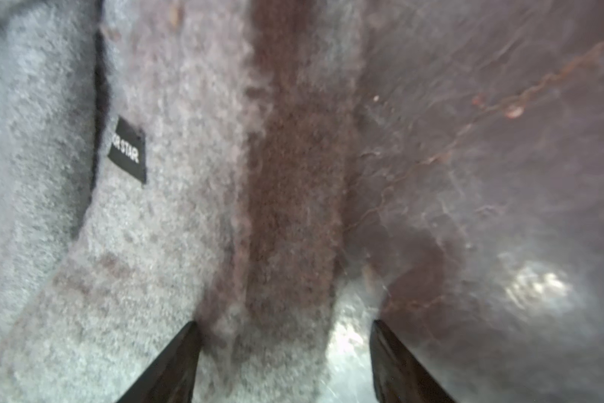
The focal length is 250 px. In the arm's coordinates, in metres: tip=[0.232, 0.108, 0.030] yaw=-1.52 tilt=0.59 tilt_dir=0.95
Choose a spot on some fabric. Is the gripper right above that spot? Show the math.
Fabric: at (158, 245)
Spot straight below the gripper: (290, 327)
Gap right in the image ≈ -0.041 m
Gap up in the image ≈ 0.033 m
Image right, in the arm's axes = (cos(yaw), sin(yaw)) = (cos(-1.52), sin(-1.52)) = (0.051, -0.999)
Image up, in the arm's axes = (-sin(yaw), cos(yaw)) = (0.999, 0.051)
Move = gap right × image right + gap up × image up = -0.041 × (0.051, -0.999) + 0.033 × (0.999, 0.051) = (0.031, 0.043) m
Target = tip + move = (0.232, 0.108) + (0.031, 0.043) = (0.263, 0.151) m
Distance to move = √(0.031² + 0.043²) = 0.053 m
Lined up (within 0.02 m)? 0.053 ≥ 0.02, so no
